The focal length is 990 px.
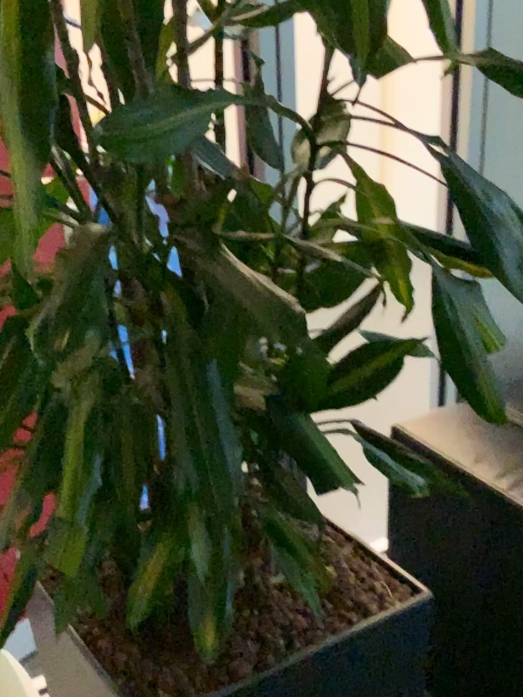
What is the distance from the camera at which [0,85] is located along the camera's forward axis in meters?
0.73

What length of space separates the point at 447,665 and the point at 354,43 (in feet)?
4.74

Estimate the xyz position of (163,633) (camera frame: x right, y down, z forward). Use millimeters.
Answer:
(-114, 332, 1137)

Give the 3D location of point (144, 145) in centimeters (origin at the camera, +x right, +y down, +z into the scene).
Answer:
(-10, -17, 84)

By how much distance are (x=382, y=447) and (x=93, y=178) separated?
0.39 m

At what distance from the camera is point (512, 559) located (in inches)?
61.6

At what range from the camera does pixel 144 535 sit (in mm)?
1052

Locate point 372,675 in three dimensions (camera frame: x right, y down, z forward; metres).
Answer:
(0.13, 0.40, 1.18)

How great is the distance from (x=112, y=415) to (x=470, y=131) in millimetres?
1310

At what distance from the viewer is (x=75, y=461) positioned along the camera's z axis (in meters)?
0.85

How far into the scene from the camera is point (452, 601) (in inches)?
68.9

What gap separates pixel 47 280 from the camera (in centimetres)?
81

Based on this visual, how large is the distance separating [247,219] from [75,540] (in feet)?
1.15

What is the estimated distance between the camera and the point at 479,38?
6.71 feet

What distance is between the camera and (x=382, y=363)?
1.05m

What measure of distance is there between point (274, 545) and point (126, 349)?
0.84 ft

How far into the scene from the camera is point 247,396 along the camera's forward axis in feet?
3.22
